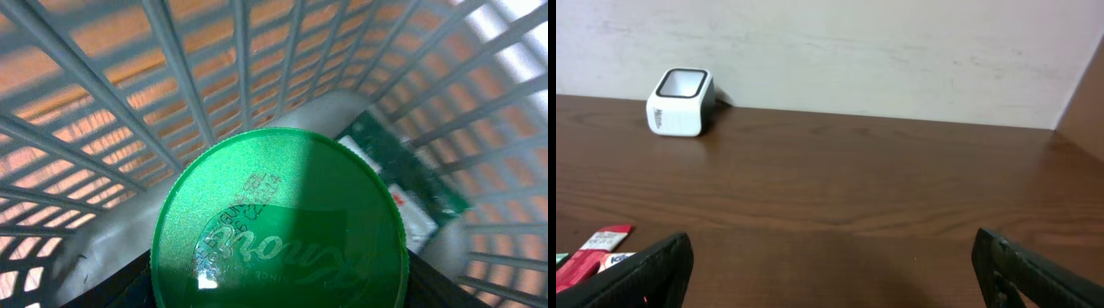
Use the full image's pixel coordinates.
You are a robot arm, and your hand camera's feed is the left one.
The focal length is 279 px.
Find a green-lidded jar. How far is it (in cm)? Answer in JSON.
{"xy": [278, 226], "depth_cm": 6.9}
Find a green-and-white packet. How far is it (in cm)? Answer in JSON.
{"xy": [403, 185], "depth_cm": 28.7}
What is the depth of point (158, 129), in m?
0.18
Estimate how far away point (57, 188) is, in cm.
17.2
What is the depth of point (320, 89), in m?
0.28
